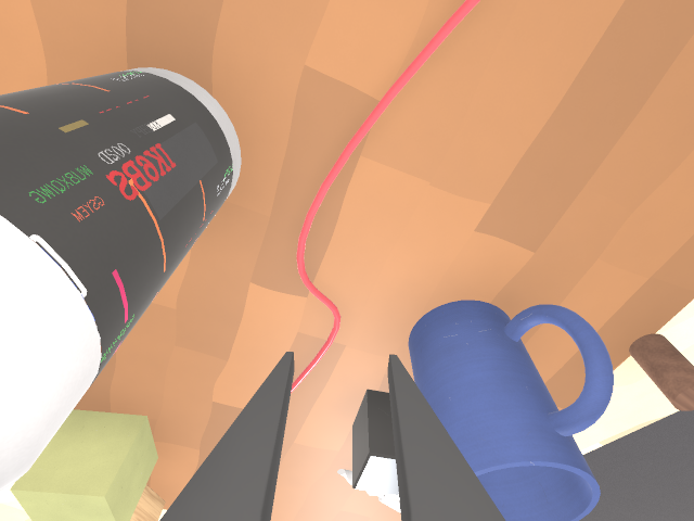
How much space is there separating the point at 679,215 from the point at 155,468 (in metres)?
0.428

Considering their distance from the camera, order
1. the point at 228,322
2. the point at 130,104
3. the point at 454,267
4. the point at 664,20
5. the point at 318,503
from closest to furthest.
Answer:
the point at 130,104 → the point at 664,20 → the point at 454,267 → the point at 228,322 → the point at 318,503

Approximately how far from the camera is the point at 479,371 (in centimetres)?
18.1

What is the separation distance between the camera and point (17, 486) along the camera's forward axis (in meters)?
0.241

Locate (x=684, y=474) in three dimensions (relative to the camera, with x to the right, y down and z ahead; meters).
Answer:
(1.412, 0.896, 1.551)

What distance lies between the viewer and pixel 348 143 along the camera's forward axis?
174 mm

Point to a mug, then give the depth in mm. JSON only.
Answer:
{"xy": [512, 405], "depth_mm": 163}

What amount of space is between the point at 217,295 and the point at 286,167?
94 millimetres

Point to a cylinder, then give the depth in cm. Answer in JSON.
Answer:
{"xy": [666, 369], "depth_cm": 21.9}

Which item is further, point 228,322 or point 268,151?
point 228,322

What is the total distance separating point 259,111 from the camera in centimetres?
17.0

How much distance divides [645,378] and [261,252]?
278mm

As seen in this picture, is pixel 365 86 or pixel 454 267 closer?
pixel 365 86

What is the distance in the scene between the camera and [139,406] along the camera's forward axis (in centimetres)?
28.6

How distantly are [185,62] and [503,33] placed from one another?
134 millimetres

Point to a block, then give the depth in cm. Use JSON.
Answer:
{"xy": [374, 445], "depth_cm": 23.4}

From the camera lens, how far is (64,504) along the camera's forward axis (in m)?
0.249

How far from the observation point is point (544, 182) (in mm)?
186

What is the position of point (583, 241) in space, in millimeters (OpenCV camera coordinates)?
(130, -10, 203)

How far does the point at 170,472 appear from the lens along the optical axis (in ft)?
1.106

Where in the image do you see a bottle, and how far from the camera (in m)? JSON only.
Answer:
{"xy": [94, 230], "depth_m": 0.081}
